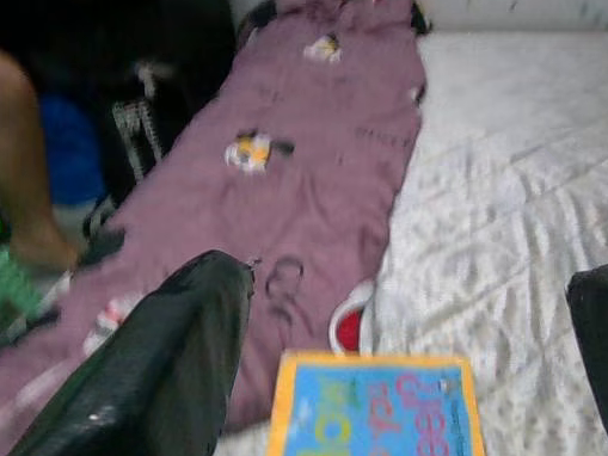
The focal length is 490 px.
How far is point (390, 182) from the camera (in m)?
0.731
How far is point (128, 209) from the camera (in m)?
0.713
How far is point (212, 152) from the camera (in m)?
0.822
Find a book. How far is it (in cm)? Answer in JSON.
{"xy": [373, 447], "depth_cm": 41.8}
